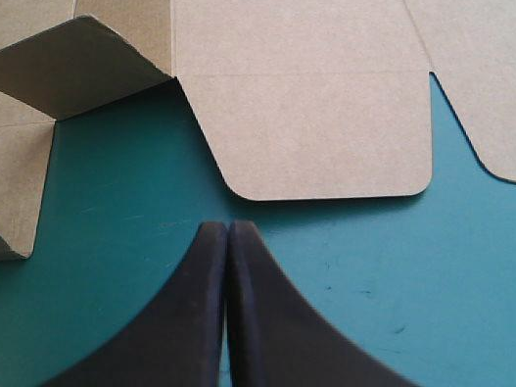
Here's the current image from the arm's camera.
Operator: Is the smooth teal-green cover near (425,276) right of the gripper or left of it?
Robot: Right for the smooth teal-green cover near (425,276).
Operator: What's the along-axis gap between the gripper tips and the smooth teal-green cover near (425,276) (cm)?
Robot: Roughly 11.7 centimeters.
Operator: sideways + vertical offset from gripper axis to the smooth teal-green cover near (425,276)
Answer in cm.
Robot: Move 10.9 centimeters right and 9.6 centimeters down.
